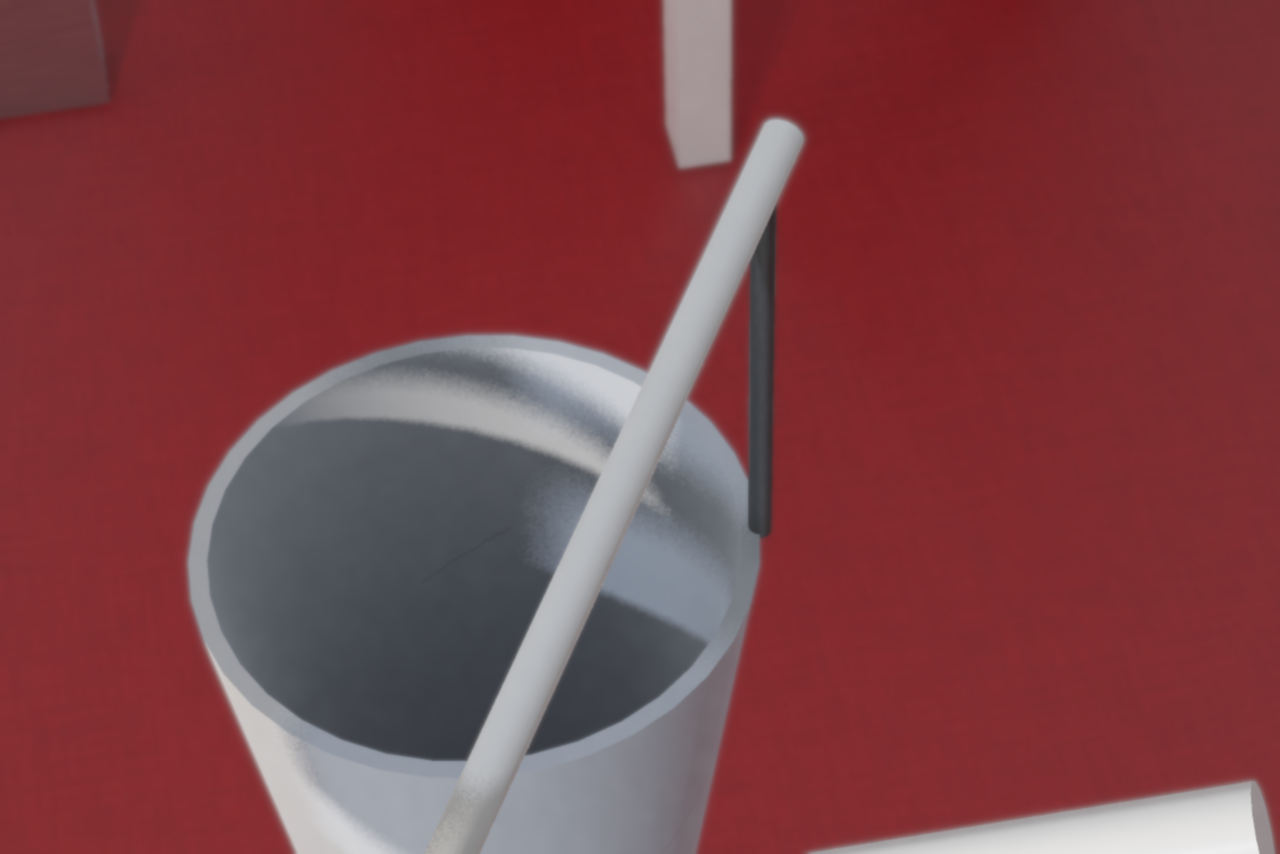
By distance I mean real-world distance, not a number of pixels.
Q1. Please determine how far apart the spot at (1149, 402) and the spot at (444, 477) are.
A1. 1.58 m

Q2. Judge whether the spot at (87, 807) lies more than 3.5 m away from the camera. (yes/no)
A2. no

Q3. Give me the range from the camera to the spot at (1149, 402).
A3. 2.08 m

Q4. Quick one: depth of the spot at (1071, 345)?
A4. 2.11 m

Q5. Checking: how far is the spot at (1258, 424) from my camera right now?
A5. 2.06 m

Q6. dist the spot at (648, 627) to the spot at (1071, 345)?
A6. 1.59 m

